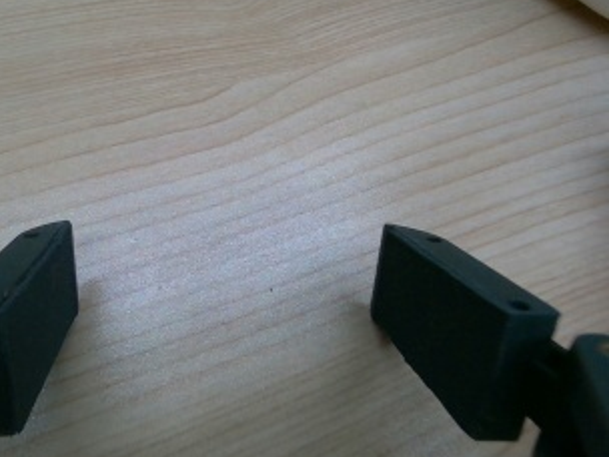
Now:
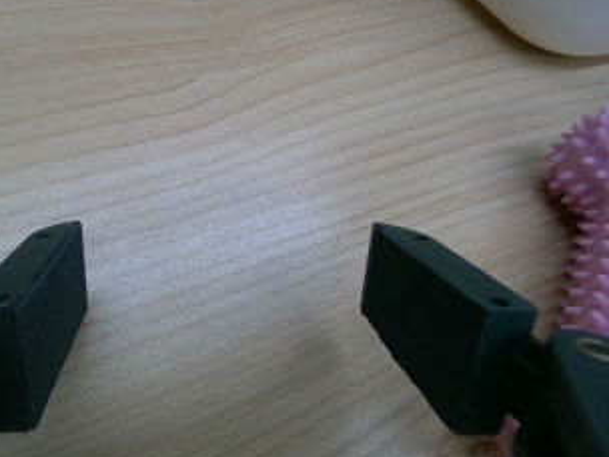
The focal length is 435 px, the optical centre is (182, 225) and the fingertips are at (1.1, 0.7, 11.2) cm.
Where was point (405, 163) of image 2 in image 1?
[470, 172]
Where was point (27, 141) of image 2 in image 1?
[50, 161]
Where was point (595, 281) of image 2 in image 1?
out of view
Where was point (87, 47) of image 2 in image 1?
[113, 59]
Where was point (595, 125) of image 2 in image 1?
out of view
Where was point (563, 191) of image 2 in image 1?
out of view
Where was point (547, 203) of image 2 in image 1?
out of view
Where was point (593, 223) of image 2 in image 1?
out of view
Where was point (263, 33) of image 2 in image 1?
[302, 34]
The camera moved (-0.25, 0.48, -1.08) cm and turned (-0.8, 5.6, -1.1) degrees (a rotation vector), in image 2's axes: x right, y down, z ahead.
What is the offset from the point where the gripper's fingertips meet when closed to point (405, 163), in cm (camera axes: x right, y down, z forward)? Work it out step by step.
Match in image 1: (470, 172)
Lens distortion: small
Corrected for the turn = (470, 172) rotated by (0.8, -5.6, 1.1) degrees = (414, 174)
Shift in y = 174 - 163 = 11 px
Pixels from centre = 174 - 225 = -51 px
Depth = (focal length * move down - pixels from centre * move ahead) / shift = (435 * 0.48 - (-51) * (-1.08)) / 11 = (208.8 - 55.08) / 11 = 153.72 / 11 = 14.0 cm
Right of the camera = (x - centre x) * depth / focal length = (405 - 182) * 14.0 / 435 = 7.2 cm
Down from the camera = (y - centre y) * depth / focal length = (163 - 225) * 14.0 / 435 = -2.0 cm
Offset = (right, down, depth) - fingertips = (7.2, -2.0, 14.0) - (1.1, 0.7, 11.2) = (6.1, -2.7, 2.8) cm
Would the fingertips close on that exact spot? no
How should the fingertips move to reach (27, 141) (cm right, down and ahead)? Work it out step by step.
Match in image 1: (50, 161)
Lens distortion: small
Corrected for the turn = (50, 161) rotated by (0.8, -5.6, 1.1) degrees = (3, 149)
Shift in x = 3 - 27 = -24 px
Pixels from centre = 3 - 182 = -179 px
Depth = (focal length * move right - pixels from centre * move ahead) / shift = (435 * (-0.25) - (-179) * (-1.08)) / (-24) = (-108.75 - 193.32) / (-24) = -302.07 / (-24) = 12.6 cm
Right of the camera = (x - centre x) * depth / focal length = (27 - 182) * 12.6 / 435 = -4.5 cm
Down from the camera = (y - centre y) * depth / focal length = (141 - 225) * 12.6 / 435 = -2.4 cm
Offset = (right, down, depth) - fingertips = (-4.5, -2.4, 12.6) - (1.1, 0.7, 11.2) = (-5.6, -3.1, 1.4) cm
Would the fingertips close on that exact spot? no
